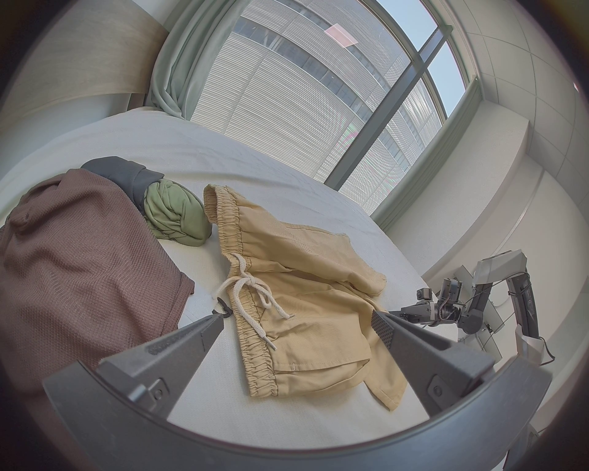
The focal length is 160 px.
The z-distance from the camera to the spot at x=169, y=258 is 16 centimeters.
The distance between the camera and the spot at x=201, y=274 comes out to 19 centimeters.
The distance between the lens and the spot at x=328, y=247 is 42 centimeters.
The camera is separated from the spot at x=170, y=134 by 44 centimeters.
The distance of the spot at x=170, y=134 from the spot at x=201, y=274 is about 60 centimeters.
